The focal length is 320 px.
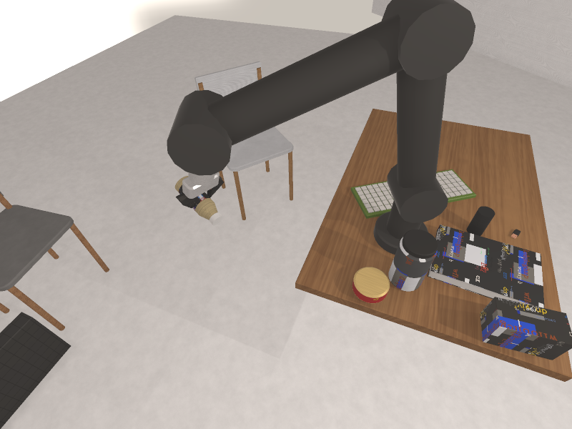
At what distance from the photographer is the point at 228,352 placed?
1.615 m

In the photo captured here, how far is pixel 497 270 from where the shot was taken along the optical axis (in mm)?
782

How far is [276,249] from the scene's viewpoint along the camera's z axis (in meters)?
2.047

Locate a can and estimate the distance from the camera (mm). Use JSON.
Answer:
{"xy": [370, 284], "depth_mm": 757}

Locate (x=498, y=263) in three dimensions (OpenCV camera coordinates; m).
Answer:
(0.528, 0.122, 0.796)

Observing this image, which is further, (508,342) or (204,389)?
(204,389)

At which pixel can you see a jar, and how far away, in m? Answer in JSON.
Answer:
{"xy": [412, 259], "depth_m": 0.690}

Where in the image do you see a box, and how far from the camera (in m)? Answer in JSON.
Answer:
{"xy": [525, 328], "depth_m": 0.632}

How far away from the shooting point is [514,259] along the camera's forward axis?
31.58 inches

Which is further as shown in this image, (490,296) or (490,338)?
(490,296)

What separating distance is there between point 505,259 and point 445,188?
283 millimetres

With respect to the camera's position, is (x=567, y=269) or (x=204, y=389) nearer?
(x=204, y=389)

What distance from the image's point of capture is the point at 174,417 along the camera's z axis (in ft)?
4.685

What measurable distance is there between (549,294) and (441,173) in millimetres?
449

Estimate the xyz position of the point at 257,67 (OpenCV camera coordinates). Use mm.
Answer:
(-175, -909, 1982)

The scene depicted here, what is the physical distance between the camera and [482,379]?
1.497m

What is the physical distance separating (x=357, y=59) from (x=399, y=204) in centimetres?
35.6

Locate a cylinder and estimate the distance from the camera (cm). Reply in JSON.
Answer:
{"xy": [480, 220], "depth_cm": 84.9}

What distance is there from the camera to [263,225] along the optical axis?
86.11 inches

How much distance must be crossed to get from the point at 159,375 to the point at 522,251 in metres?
1.573

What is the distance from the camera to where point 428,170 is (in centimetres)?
67.5
